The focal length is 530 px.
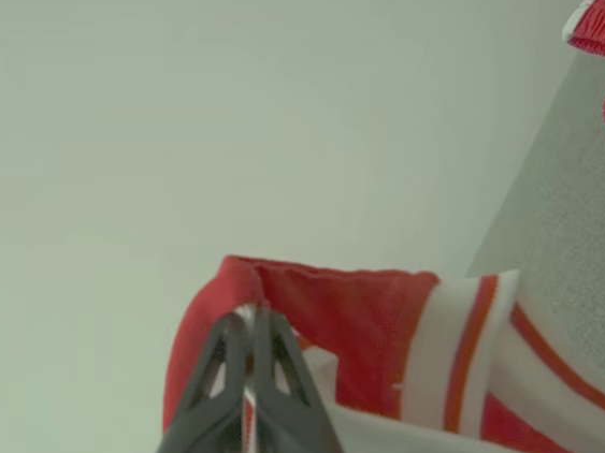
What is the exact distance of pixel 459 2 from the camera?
1.891 ft

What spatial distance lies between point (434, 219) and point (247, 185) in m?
0.230

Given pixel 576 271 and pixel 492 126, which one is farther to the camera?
pixel 492 126

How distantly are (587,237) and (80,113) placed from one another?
51.2 centimetres

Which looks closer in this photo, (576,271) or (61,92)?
(576,271)

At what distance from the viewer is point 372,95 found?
611mm

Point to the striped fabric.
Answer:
[489,438]

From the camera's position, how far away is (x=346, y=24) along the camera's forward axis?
580 millimetres

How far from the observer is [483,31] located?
1.927ft

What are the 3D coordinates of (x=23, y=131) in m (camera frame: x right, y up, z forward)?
(-0.322, 0.112, 0.590)

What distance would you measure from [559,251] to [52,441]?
2.597ft

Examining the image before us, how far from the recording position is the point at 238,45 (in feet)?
1.902

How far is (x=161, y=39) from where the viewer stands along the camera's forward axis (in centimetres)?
56.9

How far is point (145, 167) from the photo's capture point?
0.624 meters

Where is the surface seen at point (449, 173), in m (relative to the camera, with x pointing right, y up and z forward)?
(0.167, 0.060, 0.650)

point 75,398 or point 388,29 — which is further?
point 75,398

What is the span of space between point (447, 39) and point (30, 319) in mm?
622

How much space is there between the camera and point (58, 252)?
2.148ft
